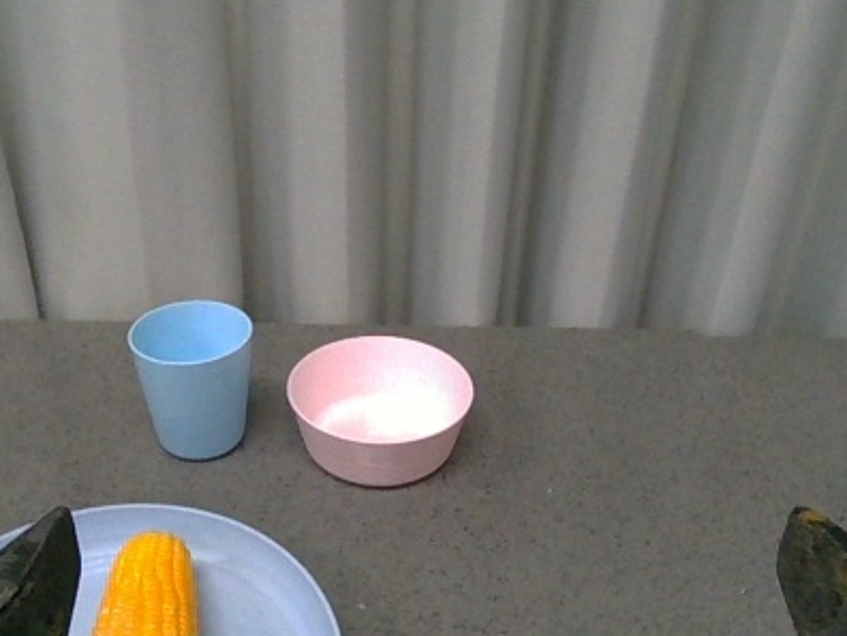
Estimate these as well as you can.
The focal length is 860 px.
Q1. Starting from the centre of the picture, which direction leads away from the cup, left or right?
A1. right

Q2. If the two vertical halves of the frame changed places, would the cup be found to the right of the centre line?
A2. yes

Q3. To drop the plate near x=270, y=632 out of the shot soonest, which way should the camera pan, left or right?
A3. right

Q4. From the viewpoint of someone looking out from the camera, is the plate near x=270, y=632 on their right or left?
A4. left

